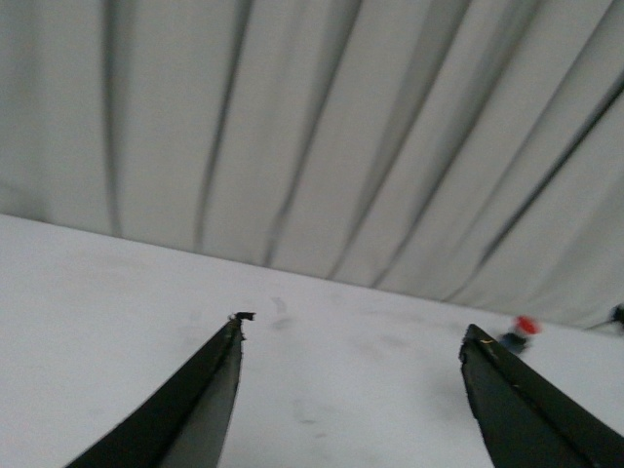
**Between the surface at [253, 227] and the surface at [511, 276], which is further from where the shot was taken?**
the surface at [511, 276]

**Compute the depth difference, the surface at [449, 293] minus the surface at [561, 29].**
27.1 cm

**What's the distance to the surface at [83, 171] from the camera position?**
48.5 cm

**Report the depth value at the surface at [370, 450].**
47.2 cm

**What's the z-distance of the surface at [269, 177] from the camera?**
52.1 cm

